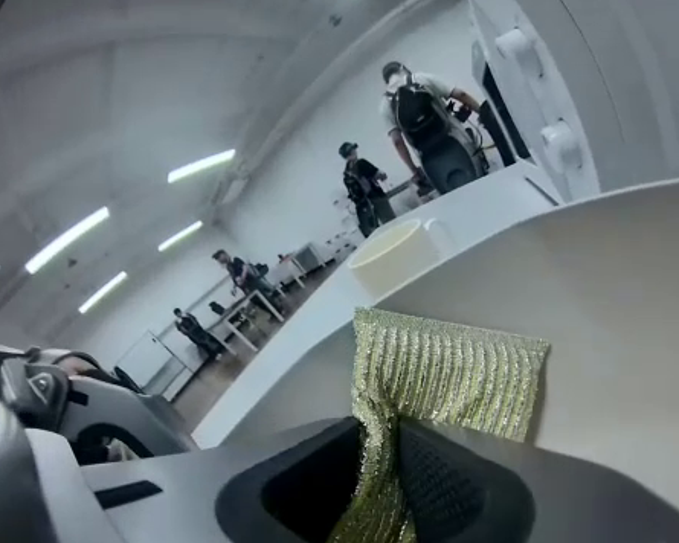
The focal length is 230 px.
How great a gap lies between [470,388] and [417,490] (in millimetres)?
55

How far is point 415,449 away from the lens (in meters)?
0.07

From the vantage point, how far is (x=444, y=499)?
5.0 centimetres

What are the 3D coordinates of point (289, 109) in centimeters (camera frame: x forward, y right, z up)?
(391.1, -99.4, 296.5)

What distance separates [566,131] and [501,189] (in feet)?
1.18

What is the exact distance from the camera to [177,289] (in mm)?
4787

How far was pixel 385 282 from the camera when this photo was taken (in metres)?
0.20

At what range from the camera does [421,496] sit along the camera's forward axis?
0.06m

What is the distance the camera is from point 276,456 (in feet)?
0.20

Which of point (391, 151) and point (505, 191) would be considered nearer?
point (505, 191)

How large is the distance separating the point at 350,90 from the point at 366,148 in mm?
984

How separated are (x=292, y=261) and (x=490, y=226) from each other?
16.732 feet

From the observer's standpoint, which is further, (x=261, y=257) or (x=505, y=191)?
(x=261, y=257)

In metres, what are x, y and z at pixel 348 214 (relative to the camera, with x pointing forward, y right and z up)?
(4.386, 0.159, 1.088)

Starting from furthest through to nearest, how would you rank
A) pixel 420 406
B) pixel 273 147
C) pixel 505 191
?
pixel 273 147
pixel 505 191
pixel 420 406

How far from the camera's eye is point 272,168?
188.62 inches

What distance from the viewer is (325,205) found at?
4.56 metres
